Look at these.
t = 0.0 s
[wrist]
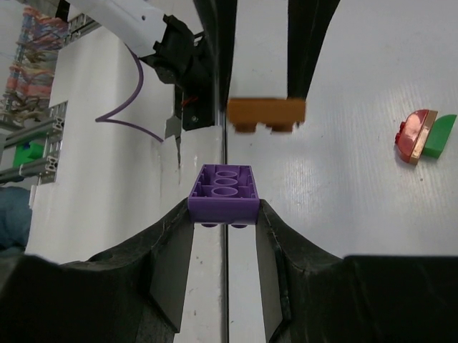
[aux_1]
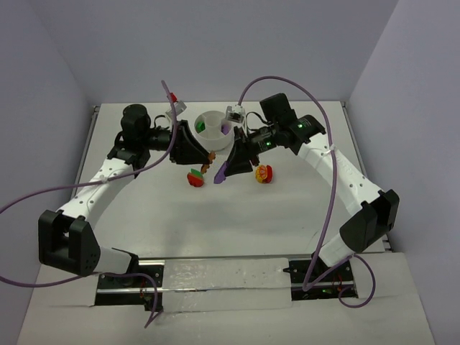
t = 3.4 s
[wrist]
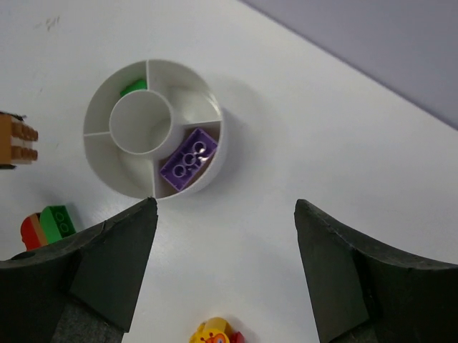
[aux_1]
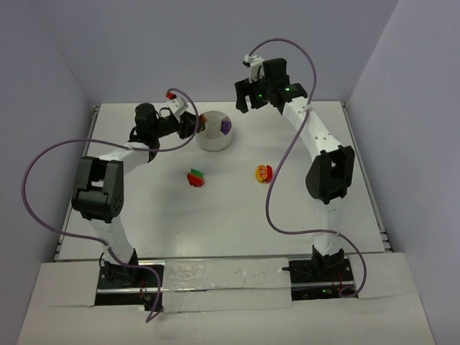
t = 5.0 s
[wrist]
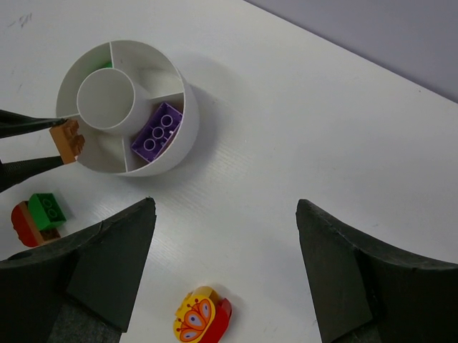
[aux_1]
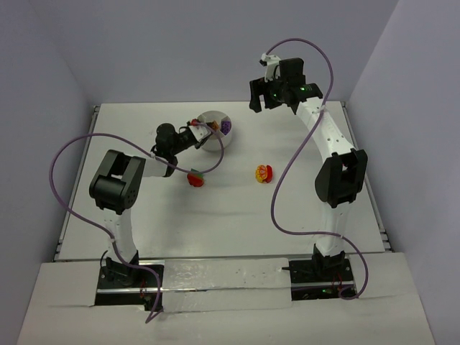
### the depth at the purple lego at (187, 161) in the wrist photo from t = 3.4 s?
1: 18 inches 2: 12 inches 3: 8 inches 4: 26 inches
2

